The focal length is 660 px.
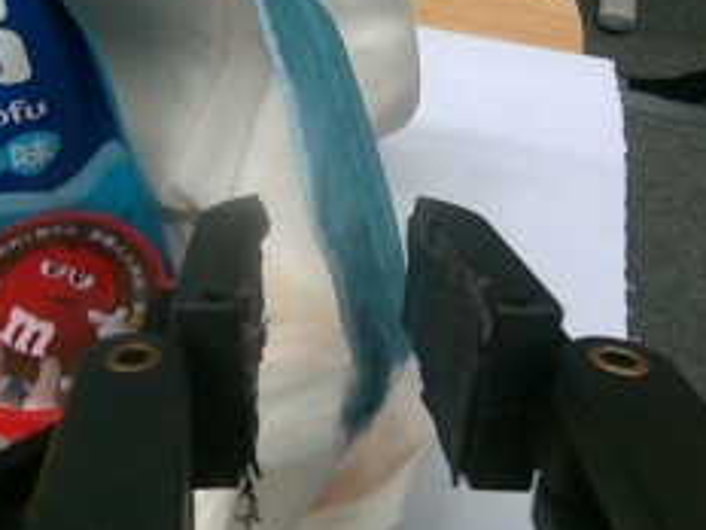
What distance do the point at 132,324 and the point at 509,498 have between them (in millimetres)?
143

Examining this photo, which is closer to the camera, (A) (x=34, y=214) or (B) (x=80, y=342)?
(B) (x=80, y=342)

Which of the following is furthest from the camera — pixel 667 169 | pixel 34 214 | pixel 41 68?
pixel 667 169

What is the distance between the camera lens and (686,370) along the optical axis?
1006 mm

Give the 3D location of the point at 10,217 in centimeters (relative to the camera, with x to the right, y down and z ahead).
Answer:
(-10.4, -1.4, 18.9)

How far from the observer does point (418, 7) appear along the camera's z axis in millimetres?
406

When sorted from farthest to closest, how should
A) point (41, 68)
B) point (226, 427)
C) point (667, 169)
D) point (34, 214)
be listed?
point (667, 169), point (34, 214), point (41, 68), point (226, 427)

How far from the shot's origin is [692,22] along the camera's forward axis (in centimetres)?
141.0

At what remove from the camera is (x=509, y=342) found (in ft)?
0.247

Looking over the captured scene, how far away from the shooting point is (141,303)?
0.179 m

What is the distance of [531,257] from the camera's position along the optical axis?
0.955 ft

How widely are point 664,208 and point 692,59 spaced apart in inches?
15.28

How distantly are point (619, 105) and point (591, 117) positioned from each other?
0.059ft

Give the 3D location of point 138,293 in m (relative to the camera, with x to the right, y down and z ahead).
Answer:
(-0.060, 0.008, 0.180)

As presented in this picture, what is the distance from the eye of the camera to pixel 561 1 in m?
0.422

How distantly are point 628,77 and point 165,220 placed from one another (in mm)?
1276

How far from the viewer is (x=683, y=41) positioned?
1375mm

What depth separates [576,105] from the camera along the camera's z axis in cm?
34.2

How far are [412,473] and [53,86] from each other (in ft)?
0.498

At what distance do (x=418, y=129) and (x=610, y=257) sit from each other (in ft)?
0.336

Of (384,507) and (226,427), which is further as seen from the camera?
(384,507)

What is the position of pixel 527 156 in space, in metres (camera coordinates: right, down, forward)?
(0.081, -0.051, 0.321)

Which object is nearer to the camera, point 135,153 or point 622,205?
point 135,153
